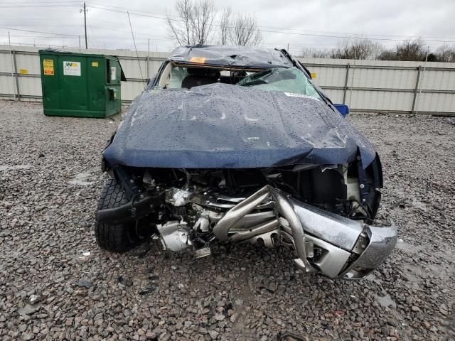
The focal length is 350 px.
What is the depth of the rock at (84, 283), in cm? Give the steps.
Endpoints: (75, 282), (92, 284)
True size ≈ 11.9 cm
Size in pixels = √((92 − 75)² + (284 − 282)²) = 17 px
Distance = focal length × true size / size in pixels = 350 × 11.9 / 17 = 245.0 cm
